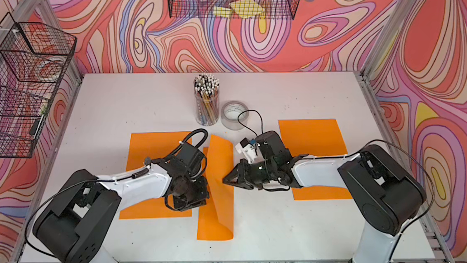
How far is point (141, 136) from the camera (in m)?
1.042
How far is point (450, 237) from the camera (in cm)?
85.3
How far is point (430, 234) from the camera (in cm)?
86.2
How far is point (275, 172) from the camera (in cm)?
75.9
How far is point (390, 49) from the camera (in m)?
1.120
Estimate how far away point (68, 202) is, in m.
0.472
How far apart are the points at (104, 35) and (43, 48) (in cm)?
21.2
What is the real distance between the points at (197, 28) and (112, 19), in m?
0.307
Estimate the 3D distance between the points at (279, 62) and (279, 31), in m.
0.149
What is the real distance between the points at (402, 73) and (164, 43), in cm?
86.2
